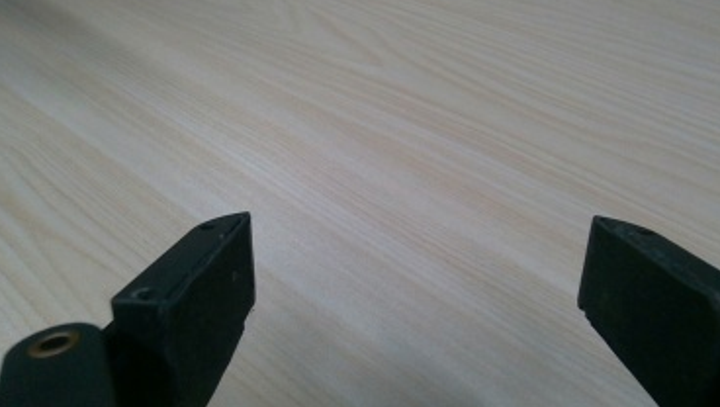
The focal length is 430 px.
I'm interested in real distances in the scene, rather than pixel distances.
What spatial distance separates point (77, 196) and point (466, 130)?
0.168m

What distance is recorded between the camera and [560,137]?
203 millimetres

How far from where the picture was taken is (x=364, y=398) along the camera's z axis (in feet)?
0.412

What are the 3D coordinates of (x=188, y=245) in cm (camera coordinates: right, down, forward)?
(-3.3, 0.8, 8.2)

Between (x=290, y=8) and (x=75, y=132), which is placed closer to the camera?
(x=75, y=132)

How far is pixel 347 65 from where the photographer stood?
23.2cm

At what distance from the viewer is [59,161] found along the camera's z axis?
0.592 ft

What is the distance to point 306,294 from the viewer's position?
0.146 metres

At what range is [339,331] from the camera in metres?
0.138

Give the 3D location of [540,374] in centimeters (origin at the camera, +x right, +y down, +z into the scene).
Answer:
(5.7, 5.4, 13.1)

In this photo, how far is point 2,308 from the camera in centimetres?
13.9

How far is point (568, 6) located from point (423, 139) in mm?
184

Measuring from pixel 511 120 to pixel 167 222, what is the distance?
0.163 meters

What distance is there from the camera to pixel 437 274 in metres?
0.152

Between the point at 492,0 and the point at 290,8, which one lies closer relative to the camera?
the point at 290,8

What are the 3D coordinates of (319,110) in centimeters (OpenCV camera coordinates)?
(-1.9, -4.5, 20.8)

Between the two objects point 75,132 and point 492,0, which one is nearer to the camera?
point 75,132

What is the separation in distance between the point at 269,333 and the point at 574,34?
0.260 m

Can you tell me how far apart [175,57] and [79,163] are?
82mm

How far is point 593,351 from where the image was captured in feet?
0.445

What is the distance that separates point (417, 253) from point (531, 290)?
1.67 inches

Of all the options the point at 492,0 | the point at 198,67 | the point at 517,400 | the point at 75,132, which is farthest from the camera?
the point at 492,0

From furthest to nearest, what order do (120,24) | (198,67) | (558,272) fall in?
(120,24), (198,67), (558,272)
